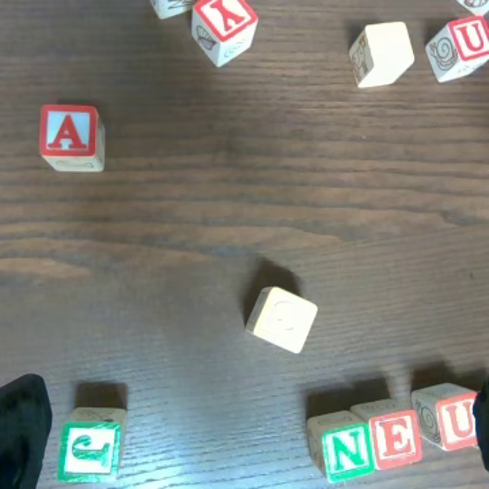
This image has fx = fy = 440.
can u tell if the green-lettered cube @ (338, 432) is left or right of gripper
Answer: right
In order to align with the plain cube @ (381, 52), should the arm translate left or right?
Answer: right
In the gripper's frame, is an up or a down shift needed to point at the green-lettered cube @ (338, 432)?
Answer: down
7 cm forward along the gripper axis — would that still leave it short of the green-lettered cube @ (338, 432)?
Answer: yes
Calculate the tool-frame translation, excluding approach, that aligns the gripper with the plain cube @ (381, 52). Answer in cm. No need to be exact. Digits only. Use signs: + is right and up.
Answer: [8, 6]
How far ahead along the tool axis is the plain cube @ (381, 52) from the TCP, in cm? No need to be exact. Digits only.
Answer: 24
